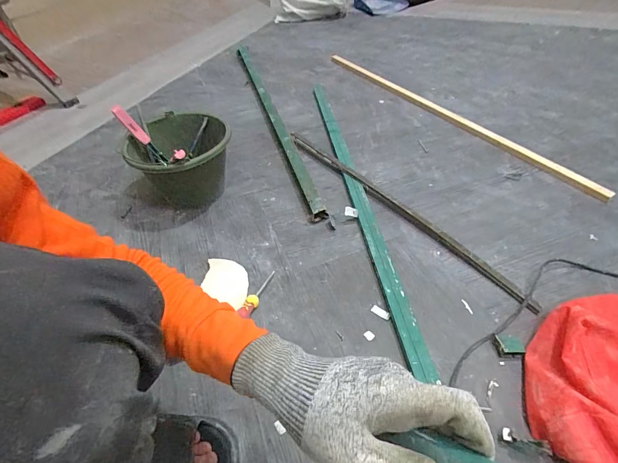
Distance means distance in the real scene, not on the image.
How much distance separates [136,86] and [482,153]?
150.3 centimetres

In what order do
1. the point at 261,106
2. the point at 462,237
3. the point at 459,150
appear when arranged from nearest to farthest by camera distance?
the point at 462,237 < the point at 459,150 < the point at 261,106

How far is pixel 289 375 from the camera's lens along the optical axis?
25.9cm

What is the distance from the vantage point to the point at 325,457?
0.711 feet

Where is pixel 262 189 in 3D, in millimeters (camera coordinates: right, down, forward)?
(-129, -117, 929)

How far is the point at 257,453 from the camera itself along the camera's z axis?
1.611 feet

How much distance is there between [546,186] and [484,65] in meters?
0.759

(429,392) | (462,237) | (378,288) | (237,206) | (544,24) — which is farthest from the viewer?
(544,24)

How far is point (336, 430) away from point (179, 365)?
45.5 cm

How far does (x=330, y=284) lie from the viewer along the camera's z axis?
0.690 metres

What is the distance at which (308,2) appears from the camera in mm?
1983

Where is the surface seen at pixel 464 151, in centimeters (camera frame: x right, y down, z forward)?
(46.4, -23.8, 99.4)

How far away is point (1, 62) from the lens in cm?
132.6

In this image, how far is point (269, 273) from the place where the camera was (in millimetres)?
716

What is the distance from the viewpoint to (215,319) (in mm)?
317

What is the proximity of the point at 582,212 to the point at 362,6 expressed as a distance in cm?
191.9

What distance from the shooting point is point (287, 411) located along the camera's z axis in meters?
0.242

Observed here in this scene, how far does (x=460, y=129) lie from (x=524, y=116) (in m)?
0.238

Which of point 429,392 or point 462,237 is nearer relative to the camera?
point 429,392

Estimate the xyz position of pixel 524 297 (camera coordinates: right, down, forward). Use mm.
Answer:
(413, 127, 637)

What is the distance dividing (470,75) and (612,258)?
0.929 metres

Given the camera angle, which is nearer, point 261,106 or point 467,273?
point 467,273

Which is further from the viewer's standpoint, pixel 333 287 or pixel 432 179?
pixel 432 179
